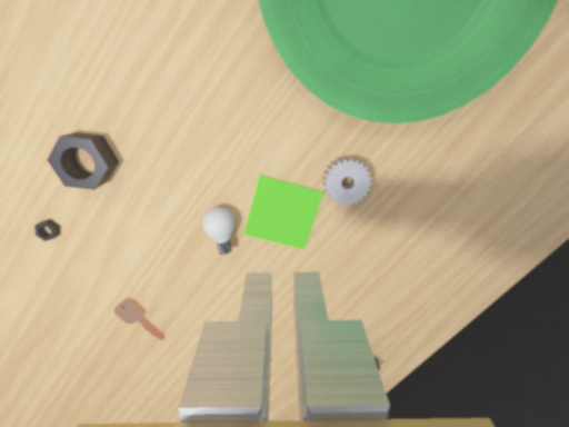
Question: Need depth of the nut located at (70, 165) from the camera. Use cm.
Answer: 26.8 cm

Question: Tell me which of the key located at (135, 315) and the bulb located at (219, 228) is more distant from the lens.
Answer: The key

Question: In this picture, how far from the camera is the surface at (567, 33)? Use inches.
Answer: 9.8 in

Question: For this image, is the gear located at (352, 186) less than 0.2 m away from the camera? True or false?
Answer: False

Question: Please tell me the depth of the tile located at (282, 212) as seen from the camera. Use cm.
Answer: 29.3 cm

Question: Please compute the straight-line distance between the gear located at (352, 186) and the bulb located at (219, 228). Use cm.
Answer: 11.1 cm

